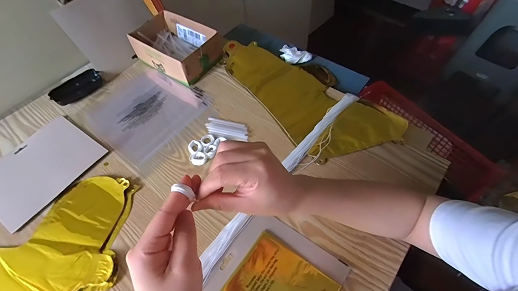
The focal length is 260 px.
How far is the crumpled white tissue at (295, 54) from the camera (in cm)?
65.3
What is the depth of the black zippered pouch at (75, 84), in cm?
59.8
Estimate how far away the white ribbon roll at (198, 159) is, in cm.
48.6
